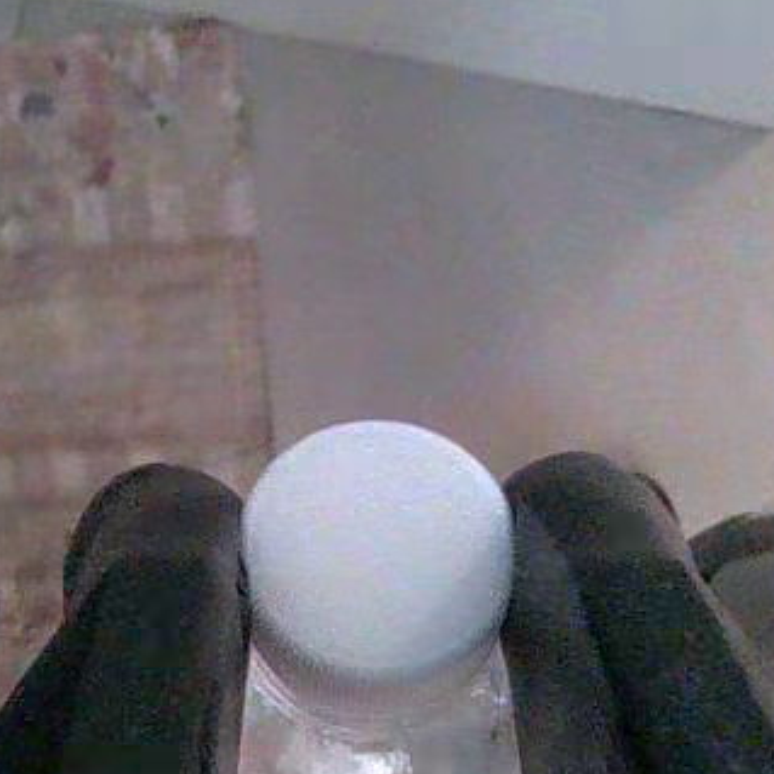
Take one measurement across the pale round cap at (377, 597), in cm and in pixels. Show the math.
True size ~ 2.7 cm
Edges: (377, 423), (377, 709)
Size in pixels = 709 - 423 = 286 px
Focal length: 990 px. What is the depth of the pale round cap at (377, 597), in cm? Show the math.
Distance = focal length * true size / size in pixels = 990 * 2.7 / 286 = 9.3 cm
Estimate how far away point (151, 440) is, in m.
0.651
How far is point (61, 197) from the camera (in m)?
0.633
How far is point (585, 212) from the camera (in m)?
0.593
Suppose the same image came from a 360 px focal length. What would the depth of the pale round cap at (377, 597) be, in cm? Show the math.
Distance = focal length * true size / size in pixels = 360 * 2.7 / 286 = 3.4 cm
